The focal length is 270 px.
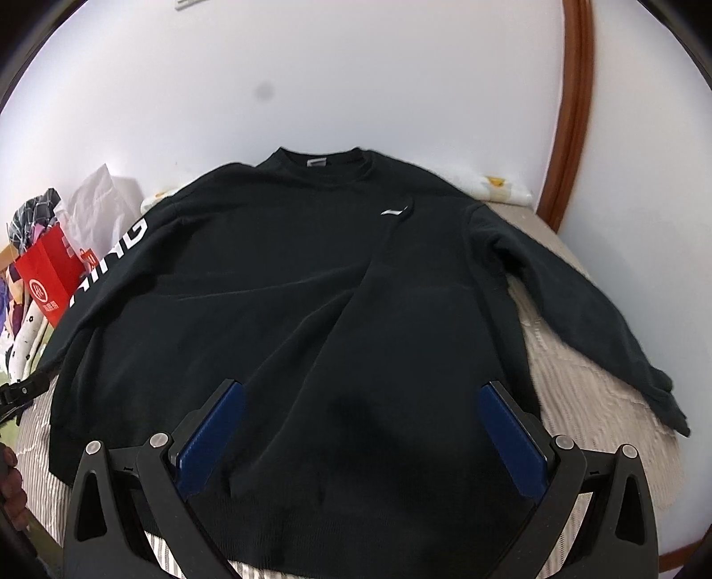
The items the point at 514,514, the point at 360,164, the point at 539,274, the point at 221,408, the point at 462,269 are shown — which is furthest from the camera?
the point at 360,164

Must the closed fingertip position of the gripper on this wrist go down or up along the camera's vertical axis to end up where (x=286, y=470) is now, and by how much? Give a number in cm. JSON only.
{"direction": "down", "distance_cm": 6.5}

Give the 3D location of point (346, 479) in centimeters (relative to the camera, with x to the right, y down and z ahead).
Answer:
(-1.0, 10.7, 14.4)

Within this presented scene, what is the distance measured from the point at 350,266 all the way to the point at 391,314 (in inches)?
3.69

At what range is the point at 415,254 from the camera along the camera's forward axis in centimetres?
33.2

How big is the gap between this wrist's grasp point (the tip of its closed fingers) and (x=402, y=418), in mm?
66

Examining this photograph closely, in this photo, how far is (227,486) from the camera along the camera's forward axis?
0.450 ft

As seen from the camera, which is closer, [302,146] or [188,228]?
[188,228]

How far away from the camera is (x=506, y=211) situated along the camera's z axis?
18.57 inches

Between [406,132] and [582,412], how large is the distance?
53.2 centimetres

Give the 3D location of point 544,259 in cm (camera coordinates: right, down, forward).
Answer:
(27.2, -6.6, 34.5)

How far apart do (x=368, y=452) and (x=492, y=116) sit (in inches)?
24.03

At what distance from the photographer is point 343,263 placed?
31.5 centimetres

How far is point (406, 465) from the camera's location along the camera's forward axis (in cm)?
15.2

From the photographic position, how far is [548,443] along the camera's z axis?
0.215ft

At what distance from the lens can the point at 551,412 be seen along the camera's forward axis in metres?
0.19

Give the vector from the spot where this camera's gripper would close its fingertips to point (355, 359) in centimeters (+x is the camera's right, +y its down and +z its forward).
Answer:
(-0.6, 0.5, 7.2)

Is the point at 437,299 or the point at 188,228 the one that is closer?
the point at 437,299

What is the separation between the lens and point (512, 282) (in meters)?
0.31

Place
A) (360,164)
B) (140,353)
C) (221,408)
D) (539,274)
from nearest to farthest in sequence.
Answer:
1. (221,408)
2. (140,353)
3. (539,274)
4. (360,164)

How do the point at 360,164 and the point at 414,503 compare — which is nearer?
the point at 414,503

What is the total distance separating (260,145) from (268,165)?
2.38 inches

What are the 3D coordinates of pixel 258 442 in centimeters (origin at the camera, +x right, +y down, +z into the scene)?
(-7.0, 9.3, 15.9)

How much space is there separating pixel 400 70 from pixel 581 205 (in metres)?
0.47

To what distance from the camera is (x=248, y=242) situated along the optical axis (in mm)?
354

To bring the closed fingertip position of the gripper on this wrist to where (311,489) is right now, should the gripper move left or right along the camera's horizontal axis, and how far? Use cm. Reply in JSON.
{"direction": "left", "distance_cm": 3.2}

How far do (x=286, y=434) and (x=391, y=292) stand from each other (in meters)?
0.16
